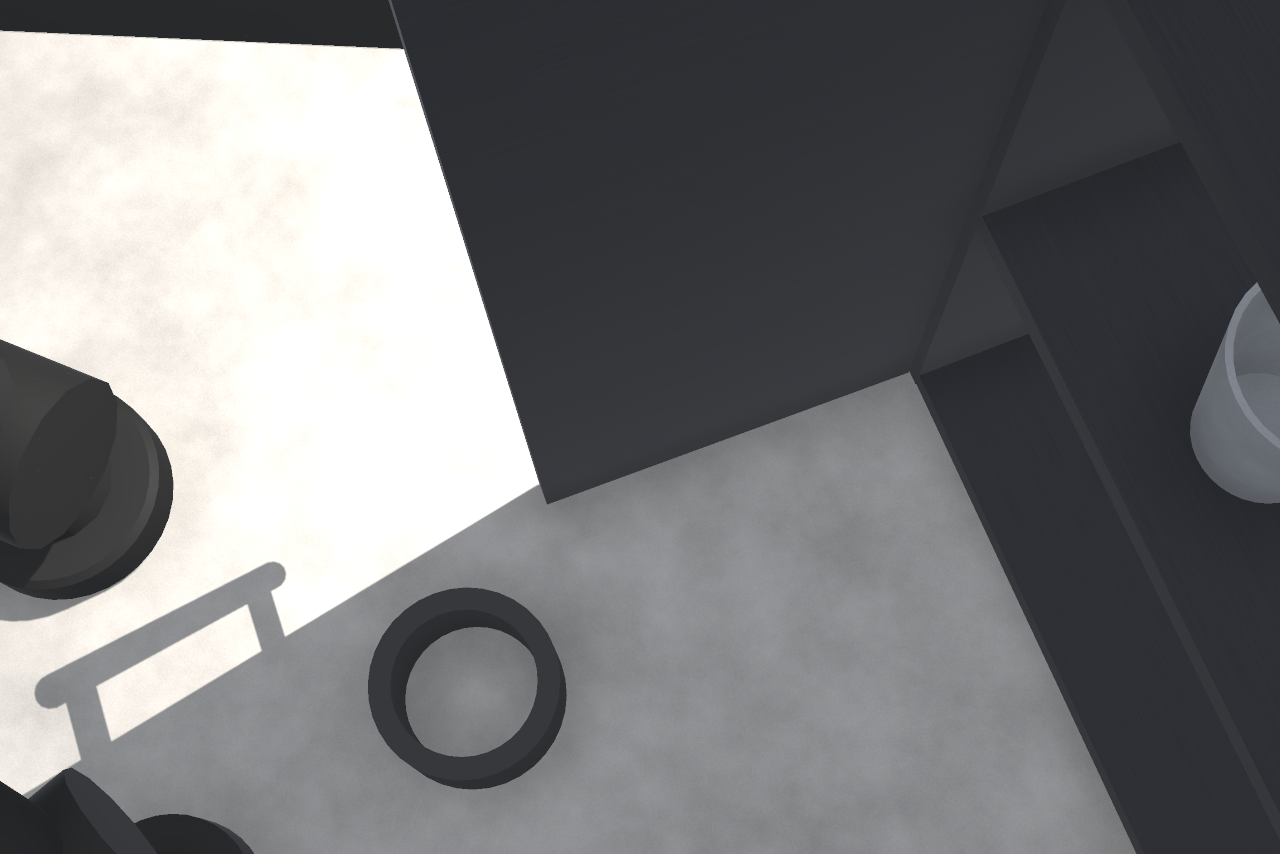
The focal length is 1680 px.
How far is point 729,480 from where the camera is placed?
3.094 feet

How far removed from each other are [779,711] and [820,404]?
17.5 cm

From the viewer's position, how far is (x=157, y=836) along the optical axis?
2.814ft

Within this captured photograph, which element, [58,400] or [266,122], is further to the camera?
[266,122]

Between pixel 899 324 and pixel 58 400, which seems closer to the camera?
pixel 58 400

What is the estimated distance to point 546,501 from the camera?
93.2 centimetres

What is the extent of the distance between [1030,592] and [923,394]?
12.7 centimetres

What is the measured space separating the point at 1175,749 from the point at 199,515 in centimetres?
54.5

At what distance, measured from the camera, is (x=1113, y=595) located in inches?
35.57

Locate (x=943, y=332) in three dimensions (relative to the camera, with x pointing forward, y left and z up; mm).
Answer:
(885, -160, 50)

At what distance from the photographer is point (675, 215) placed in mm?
640

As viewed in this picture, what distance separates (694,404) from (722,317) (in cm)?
11.2

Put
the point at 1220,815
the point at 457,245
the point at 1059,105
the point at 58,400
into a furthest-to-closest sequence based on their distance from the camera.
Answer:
the point at 457,245 > the point at 1220,815 > the point at 58,400 > the point at 1059,105

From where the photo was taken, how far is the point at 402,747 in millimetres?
855

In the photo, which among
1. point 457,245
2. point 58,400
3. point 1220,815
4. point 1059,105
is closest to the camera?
point 1059,105

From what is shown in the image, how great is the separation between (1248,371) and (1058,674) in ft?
0.80

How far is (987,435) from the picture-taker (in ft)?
3.06

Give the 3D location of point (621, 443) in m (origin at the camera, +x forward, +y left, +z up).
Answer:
(0.883, 0.010, -0.009)

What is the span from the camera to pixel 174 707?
2.995 ft

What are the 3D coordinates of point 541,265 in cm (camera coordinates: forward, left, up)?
(63.8, 3.7, 6.1)

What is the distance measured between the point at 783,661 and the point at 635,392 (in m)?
0.19

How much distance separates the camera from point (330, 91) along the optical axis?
102.5 cm
